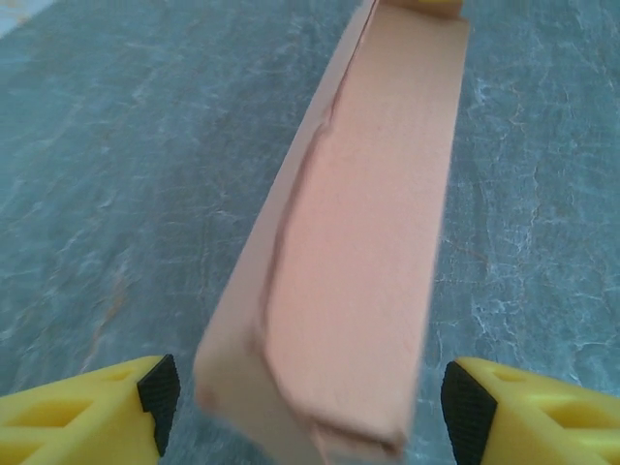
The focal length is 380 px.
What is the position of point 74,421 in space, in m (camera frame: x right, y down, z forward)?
(-0.038, 0.031, 0.062)

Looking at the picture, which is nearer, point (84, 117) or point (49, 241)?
point (49, 241)

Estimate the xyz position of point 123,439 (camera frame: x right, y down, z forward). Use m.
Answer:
(-0.033, 0.037, 0.069)

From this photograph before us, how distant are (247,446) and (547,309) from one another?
0.157 meters

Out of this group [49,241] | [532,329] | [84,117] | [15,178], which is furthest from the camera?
[84,117]

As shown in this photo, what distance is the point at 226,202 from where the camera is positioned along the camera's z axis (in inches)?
8.86

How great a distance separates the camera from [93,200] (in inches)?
9.01

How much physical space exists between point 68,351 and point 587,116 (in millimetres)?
340

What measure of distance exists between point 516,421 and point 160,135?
0.252 m

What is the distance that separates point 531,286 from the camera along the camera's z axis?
0.194 m

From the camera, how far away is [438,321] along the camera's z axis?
0.612 feet

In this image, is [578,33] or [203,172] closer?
[203,172]

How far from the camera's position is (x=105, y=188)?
23.3cm

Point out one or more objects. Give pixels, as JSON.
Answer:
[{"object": "salmon-pink cardboard box", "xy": [358, 242]}]

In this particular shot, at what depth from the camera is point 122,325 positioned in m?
0.189

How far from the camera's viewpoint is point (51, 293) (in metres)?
0.199

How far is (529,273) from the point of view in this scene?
0.198 m

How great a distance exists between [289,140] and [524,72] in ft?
0.600
